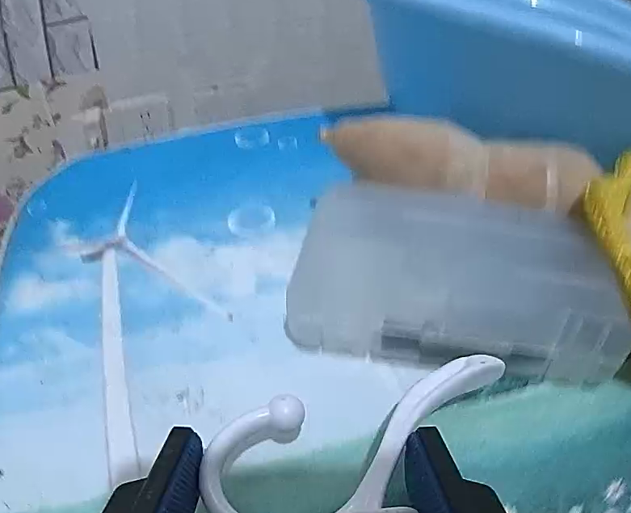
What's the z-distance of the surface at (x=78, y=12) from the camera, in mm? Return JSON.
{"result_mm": 626}

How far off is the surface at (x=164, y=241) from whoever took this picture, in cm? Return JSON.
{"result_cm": 21}

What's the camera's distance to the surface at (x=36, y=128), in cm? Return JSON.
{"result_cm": 72}

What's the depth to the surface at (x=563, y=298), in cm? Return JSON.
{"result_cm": 14}

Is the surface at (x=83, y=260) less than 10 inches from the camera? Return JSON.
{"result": true}

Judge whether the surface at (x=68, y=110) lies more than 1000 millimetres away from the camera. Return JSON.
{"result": false}

